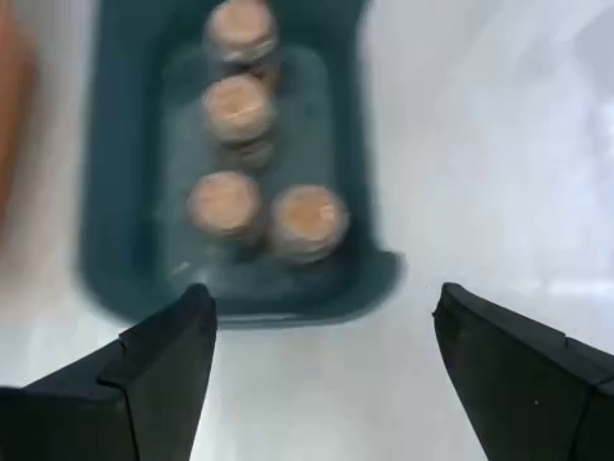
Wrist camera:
What depth does the camera see the blue bin at (x=129, y=167) at in meters? About 0.207 metres
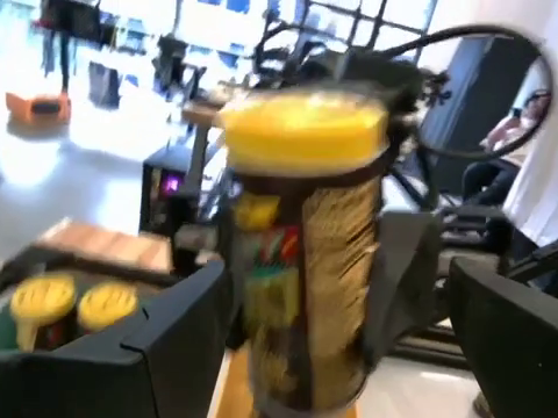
What depth does the camera see the jar at (x=306, y=245) at in meters? About 0.114 metres
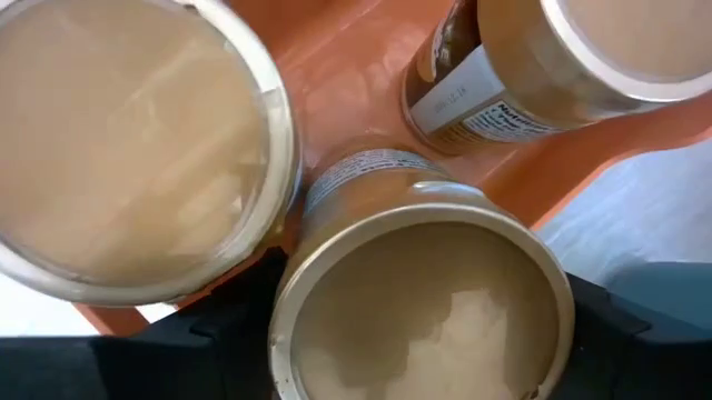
What depth does the camera see the tan-lidded spice jar at (x=423, y=311) at in meters? About 0.071 metres
